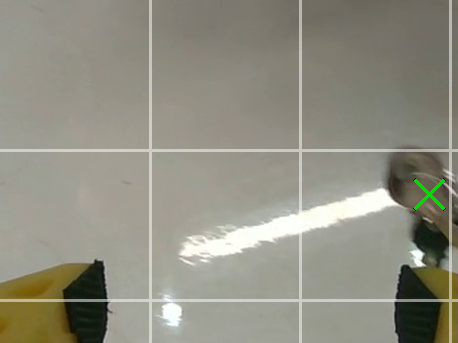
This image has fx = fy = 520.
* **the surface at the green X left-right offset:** right by 1.8in
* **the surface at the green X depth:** 5.2in
